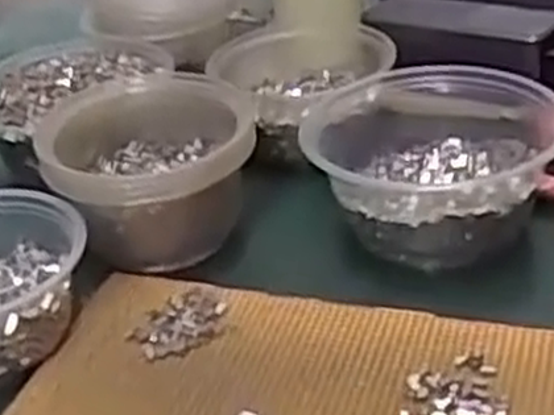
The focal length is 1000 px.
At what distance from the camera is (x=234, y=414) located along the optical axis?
0.423m

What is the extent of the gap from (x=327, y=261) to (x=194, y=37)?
0.195 meters

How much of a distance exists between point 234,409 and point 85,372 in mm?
77

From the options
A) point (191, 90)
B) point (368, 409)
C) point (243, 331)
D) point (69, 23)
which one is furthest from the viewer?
point (69, 23)

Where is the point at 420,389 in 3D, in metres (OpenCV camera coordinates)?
(0.060, 0.076, 0.427)

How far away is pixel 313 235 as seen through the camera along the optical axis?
561 millimetres

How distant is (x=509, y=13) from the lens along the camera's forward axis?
64.2 centimetres

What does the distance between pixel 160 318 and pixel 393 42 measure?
0.252 meters

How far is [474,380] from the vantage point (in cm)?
42.7

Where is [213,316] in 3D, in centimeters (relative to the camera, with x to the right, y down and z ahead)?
(-3.1, 5.2, 47.9)

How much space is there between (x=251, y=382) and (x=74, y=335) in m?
0.098

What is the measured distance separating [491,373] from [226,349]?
0.385ft

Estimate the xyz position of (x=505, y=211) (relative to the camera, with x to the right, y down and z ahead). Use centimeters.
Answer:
(11.2, 0.2, 49.8)

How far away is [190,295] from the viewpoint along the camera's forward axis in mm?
494

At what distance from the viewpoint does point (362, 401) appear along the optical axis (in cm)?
43.1

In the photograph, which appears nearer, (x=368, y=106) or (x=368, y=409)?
(x=368, y=409)

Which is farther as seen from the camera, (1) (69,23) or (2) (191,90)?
(1) (69,23)

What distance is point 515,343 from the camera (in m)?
0.442

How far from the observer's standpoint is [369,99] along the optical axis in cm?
59.4

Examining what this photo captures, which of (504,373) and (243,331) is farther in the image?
(243,331)

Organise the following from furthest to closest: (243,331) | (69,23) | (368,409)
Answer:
(69,23), (243,331), (368,409)

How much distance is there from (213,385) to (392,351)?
0.268ft

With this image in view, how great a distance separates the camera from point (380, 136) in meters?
0.597
